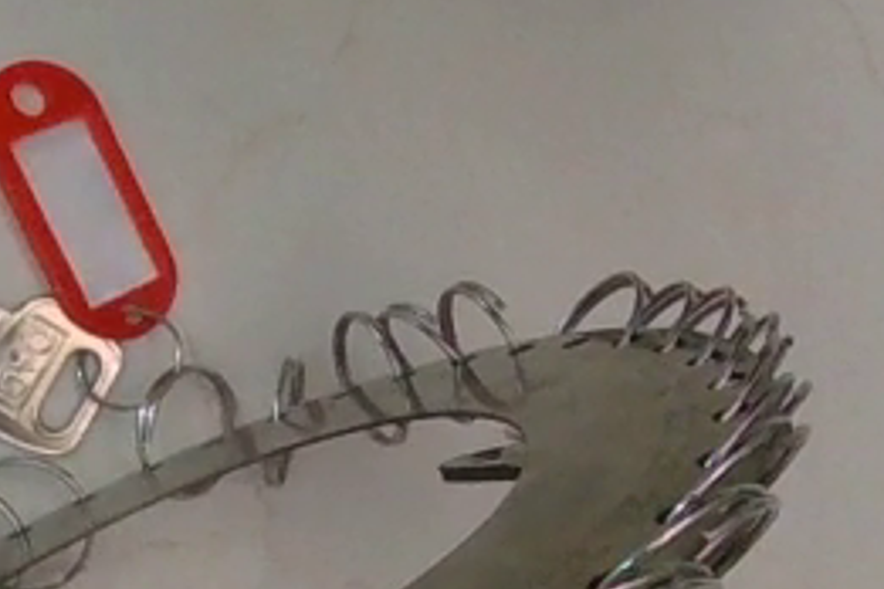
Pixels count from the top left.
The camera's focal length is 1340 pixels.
The red-tagged key at (52, 147) sits 9 inches from the camera.
In the real world, the longest dimension of the red-tagged key at (52, 147) is about 2 inches.
